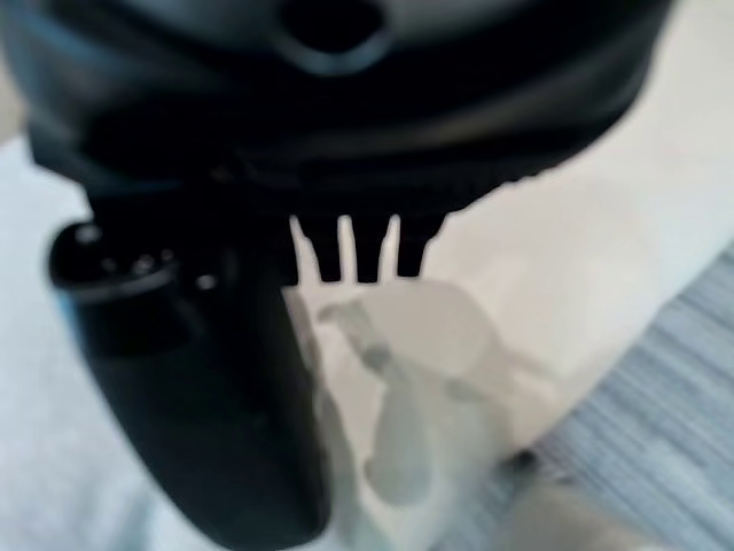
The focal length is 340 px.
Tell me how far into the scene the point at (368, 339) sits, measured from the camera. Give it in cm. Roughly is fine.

Its depth is about 23 centimeters.

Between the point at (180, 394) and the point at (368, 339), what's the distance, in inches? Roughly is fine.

Around 6 inches.

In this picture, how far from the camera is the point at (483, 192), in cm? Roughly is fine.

7 centimeters, roughly.

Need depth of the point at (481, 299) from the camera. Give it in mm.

Depth: 223 millimeters.

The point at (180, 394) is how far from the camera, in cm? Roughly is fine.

Its depth is about 7 centimeters.

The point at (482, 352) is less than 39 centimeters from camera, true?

yes

